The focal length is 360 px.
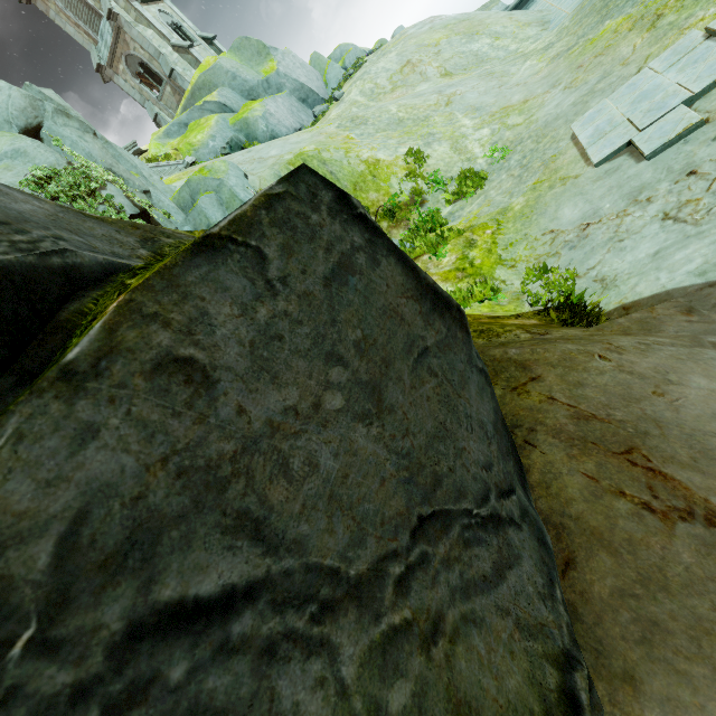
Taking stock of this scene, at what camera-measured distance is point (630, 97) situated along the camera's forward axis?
7.46m

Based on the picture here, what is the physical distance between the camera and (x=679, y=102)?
625cm

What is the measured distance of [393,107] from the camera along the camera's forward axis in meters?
14.7

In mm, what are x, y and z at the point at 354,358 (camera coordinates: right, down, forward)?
(-13, 2, 1185)

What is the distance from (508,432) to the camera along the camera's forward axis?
2.31 metres

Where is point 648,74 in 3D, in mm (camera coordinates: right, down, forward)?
(6063, -5923, 7477)

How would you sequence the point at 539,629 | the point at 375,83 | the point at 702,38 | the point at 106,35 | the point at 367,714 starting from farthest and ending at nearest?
1. the point at 106,35
2. the point at 375,83
3. the point at 702,38
4. the point at 539,629
5. the point at 367,714

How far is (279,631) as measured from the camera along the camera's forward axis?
0.88m

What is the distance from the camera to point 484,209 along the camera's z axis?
942 centimetres

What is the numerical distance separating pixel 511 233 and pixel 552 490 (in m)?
7.39

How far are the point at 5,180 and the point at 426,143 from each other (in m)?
11.9

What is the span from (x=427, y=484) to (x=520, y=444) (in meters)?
1.38

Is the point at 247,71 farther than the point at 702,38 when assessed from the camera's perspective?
Yes

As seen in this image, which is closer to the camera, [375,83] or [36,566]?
[36,566]

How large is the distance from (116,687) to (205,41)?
42544mm

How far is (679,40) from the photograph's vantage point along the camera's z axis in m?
7.28

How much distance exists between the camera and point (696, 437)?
2.30 m

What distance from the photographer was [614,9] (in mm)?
10867

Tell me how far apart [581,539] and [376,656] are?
61.6 inches

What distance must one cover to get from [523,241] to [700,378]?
5.74 m

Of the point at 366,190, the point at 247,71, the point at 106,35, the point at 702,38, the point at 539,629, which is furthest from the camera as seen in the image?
the point at 106,35

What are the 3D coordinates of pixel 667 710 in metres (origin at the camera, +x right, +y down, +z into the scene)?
(1.37, 1.56, 1.58)

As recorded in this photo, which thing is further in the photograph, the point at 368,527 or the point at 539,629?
the point at 539,629
